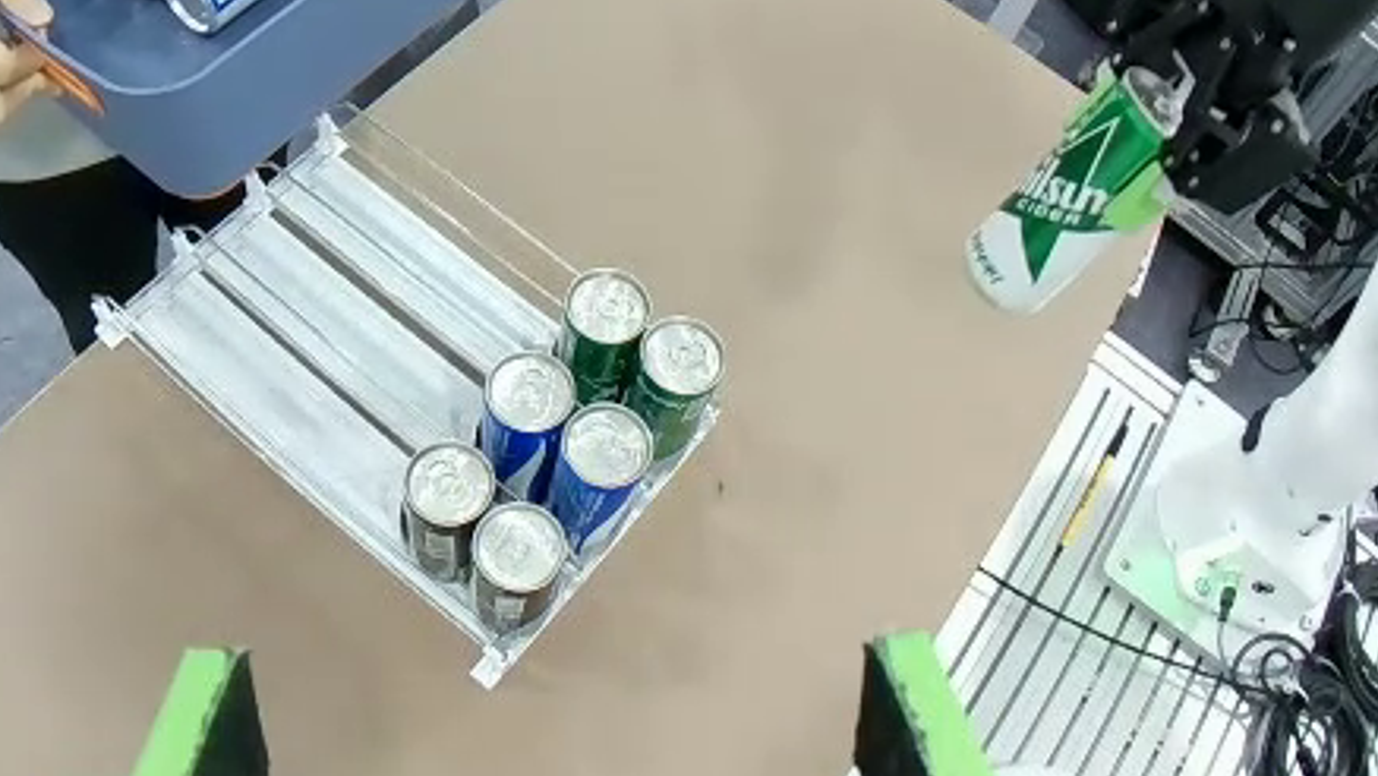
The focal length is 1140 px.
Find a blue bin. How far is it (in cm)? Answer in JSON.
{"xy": [197, 108], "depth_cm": 56.1}
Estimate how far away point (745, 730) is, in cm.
70.0
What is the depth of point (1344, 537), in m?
0.89
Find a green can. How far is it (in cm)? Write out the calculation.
Pixel: (679, 370)
Edge pixels: (637, 379), (710, 398)
Size in pixels = sqrt((710 - 637)^2 + (398 - 379)^2) = 75 px
Real size: about 4.5 cm
Distance = focal length * real size / size in pixels = 1140 * 4.5 / 75 = 68.4 cm
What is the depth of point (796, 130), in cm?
94.9
